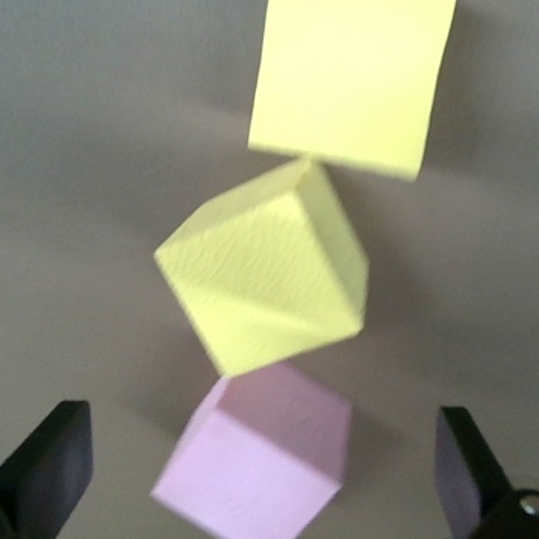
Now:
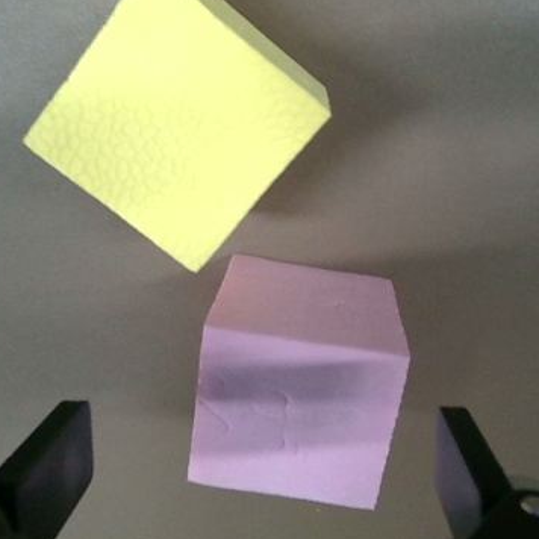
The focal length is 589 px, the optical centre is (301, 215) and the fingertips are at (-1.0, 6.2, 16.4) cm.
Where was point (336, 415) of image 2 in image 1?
[273, 499]
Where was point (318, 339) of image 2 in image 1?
[285, 447]
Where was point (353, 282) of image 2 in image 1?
[324, 398]
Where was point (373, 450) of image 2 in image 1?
[286, 530]
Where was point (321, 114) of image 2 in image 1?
[350, 323]
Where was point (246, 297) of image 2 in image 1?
[247, 389]
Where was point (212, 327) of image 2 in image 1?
[218, 413]
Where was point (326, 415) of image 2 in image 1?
[266, 496]
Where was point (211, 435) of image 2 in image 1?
[182, 474]
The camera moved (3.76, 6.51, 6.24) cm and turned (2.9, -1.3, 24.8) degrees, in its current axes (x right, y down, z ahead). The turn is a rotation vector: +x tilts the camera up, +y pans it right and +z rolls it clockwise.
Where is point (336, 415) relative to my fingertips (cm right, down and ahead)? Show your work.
Match in image 1: (273, 499)
Lens distortion: small
Without the rotation = (273, 499) rotated by (-2.9, 1.3, -24.8) degrees = (417, 518)
Disparity in y = 518 - 415 = 103 px
Pixels from centre = 518 - 215 = 303 px
Depth = (focal length * move down - pixels from centre * move ahead) / disparity = (589 * 6.51 - 303 * 6.24) / 103 = (3834.39 - 1890.72) / 103 = 1943.67 / 103 = 18.9 cm
Right of the camera = (x - centre x) * depth / focal length = (336 - 301) * 18.9 / 589 = 1.1 cm
Down from the camera = (y - centre y) * depth / focal length = (415 - 215) * 18.9 / 589 = 6.4 cm
From the fingertips = (right, down, depth) - fingertips = (1.1, 6.4, 18.9) - (-1.0, 6.2, 16.4) = (2.1, 0.2, 2.5) cm
Would closing now pinch that exact spot? no
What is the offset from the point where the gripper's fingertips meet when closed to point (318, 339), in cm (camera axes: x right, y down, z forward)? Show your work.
Match in image 1: (285, 447)
Lens distortion: small
Without the rotation = (285, 447) rotated by (-2.9, 1.3, -24.8) degrees = (405, 464)
Disparity in y = 464 - 339 = 125 px
Pixels from centre = 464 - 215 = 249 px
Depth = (focal length * move down - pixels from centre * move ahead) / disparity = (589 * 6.51 - 249 * 6.24) / 125 = (3834.39 - 1553.76) / 125 = 2280.63 / 125 = 18.2 cm
Right of the camera = (x - centre x) * depth / focal length = (318 - 301) * 18.2 / 589 = 0.5 cm
Down from the camera = (y - centre y) * depth / focal length = (339 - 215) * 18.2 / 589 = 3.8 cm
From the fingertips = (right, down, depth) - fingertips = (0.5, 3.8, 18.2) - (-1.0, 6.2, 16.4) = (1.5, -2.4, 1.8) cm
Would closing now pinch that exact spot? no
